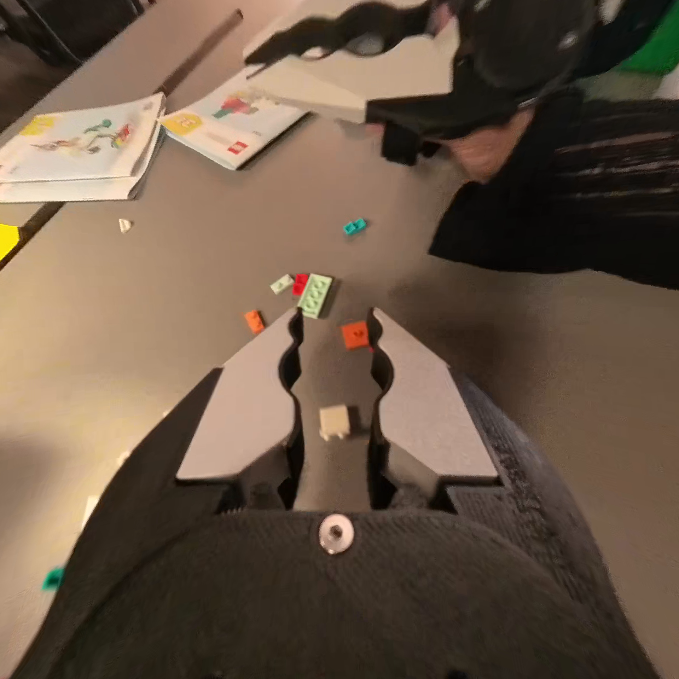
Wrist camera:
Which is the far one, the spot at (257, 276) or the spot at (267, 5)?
the spot at (267, 5)
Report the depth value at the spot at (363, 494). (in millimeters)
approx. 154 mm
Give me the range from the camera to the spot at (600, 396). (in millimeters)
approx. 159 mm
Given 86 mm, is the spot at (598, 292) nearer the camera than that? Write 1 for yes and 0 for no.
0
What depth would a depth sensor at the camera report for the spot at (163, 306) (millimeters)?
approx. 216 mm
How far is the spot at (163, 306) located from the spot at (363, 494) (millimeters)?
approx. 193 mm
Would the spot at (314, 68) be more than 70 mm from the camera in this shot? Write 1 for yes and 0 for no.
1
